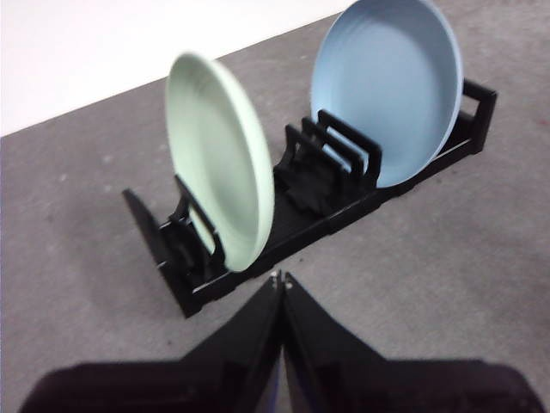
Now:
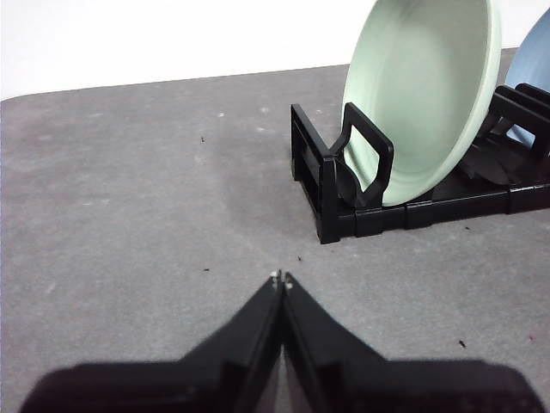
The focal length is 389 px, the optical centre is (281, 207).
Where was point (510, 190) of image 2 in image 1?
[325, 218]
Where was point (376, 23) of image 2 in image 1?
[178, 94]
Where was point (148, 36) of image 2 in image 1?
out of view
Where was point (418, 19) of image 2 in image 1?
[210, 96]
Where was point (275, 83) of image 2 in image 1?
[112, 116]
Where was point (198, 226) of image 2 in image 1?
[69, 337]
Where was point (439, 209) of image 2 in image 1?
[276, 251]
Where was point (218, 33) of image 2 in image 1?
[32, 77]
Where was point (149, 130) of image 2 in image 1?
out of view
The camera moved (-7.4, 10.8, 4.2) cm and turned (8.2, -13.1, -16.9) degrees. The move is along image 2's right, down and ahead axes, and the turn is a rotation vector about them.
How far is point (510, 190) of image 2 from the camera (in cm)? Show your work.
Same point in image 1: (325, 218)
Lens distortion: small
With the camera's turn undone = (325, 218) rotated by (-8.2, 13.1, 16.9) degrees = (405, 303)
Parallax in y = 303 − 190 = 113 px
Pixels from centre = 303 − 207 = 96 px
Depth = (focal length × move down − pixels from centre × move ahead) / parallax = (389 × 10.8 − 96 × 4.2) / 113 = (4201.2 − 403.2) / 113 = 3798 / 113 = 33.6 cm
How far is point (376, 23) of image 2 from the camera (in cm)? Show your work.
Same point in image 1: (178, 94)
Lens distortion: small
With the camera's turn undone = (178, 94) rotated by (-8.2, 13.1, 16.9) degrees = (297, 143)
Parallax in y = 143 − 23 = 120 px
Pixels from centre = 143 − 207 = -64 px
Depth = (focal length × move down − pixels from centre × move ahead) / parallax = (389 × 10.8 − (-64) × 4.2) / 120 = (4201.2 − (-268.8)) / 120 = 4470 / 120 = 37.2 cm
